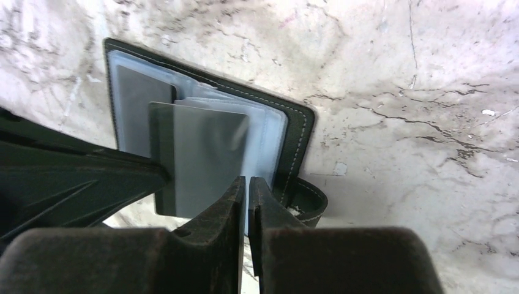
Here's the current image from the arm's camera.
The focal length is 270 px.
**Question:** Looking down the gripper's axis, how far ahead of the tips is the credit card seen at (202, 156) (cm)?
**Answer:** about 1.6cm

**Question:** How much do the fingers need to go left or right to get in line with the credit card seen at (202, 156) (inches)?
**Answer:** left by 1.1in

